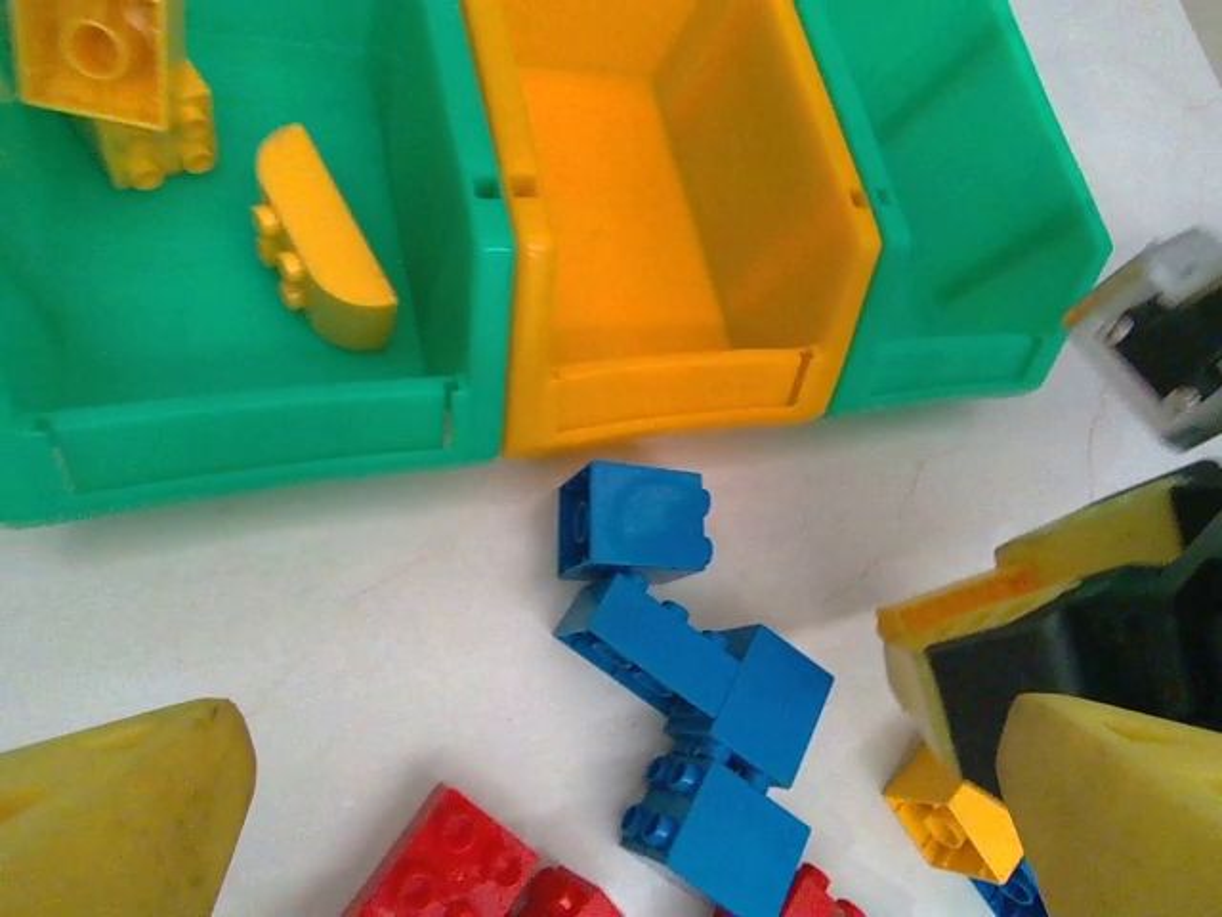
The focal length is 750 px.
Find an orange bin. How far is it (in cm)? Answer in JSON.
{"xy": [694, 220], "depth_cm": 30.8}
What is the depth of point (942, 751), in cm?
18.8
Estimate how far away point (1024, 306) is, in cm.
31.1
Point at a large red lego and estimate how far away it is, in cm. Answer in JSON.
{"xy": [455, 864], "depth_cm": 19.2}
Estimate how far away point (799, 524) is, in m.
0.29
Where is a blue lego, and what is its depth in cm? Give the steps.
Location: (631, 516)
Opposite edges: (560, 520), (703, 520)
Size in the image = 703 - 560 = 143 px
Actual size ≈ 4.7 cm
Distance = focal length · actual size / size in the image = 750 · 4.7 / 143 = 24.7 cm
